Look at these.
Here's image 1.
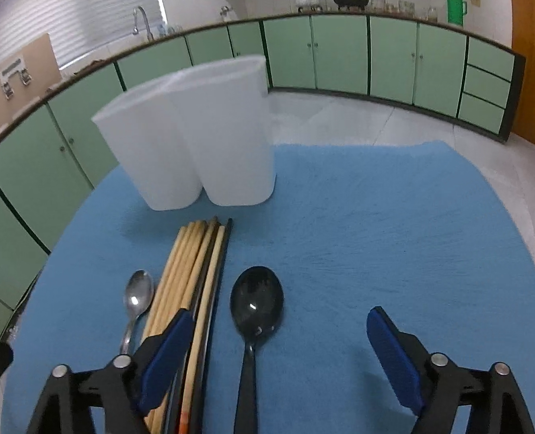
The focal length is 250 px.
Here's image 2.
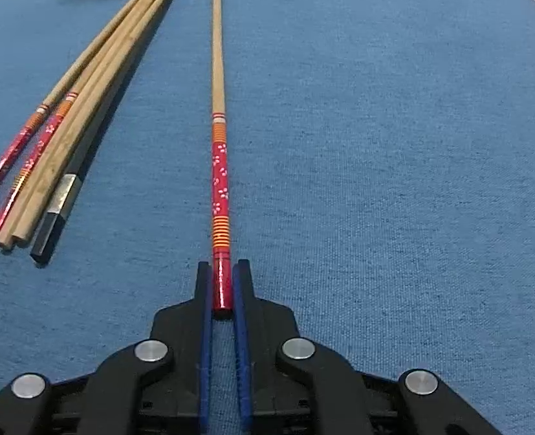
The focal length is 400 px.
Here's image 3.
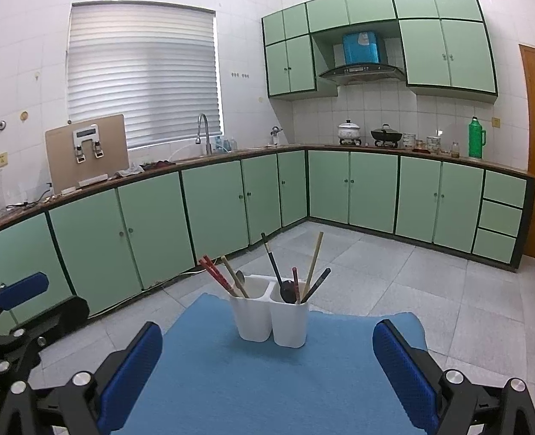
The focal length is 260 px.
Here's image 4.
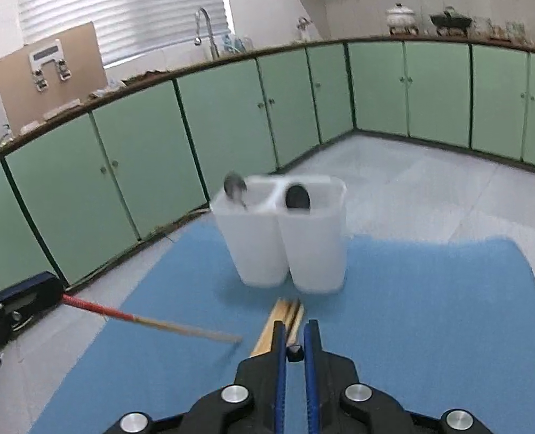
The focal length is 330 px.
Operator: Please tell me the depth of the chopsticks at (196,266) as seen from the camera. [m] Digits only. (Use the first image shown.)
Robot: 0.18
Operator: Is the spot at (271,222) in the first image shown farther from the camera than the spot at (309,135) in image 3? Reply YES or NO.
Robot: NO
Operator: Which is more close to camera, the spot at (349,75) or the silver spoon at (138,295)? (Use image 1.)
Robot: silver spoon at (138,295)
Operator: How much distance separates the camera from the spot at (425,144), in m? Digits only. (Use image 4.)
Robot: 2.13
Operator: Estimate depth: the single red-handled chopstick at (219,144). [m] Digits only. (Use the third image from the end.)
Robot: 0.16
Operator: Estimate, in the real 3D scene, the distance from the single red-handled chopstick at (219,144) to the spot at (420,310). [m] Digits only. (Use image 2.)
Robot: 0.10
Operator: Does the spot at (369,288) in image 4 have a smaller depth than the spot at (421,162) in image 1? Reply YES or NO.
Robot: NO
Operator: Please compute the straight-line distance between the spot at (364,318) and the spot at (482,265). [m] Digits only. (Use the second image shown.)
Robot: 0.05
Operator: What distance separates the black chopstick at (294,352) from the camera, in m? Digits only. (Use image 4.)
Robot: 0.11
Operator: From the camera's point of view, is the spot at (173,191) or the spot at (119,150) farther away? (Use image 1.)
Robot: spot at (173,191)
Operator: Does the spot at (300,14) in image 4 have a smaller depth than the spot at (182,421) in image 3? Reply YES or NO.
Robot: NO
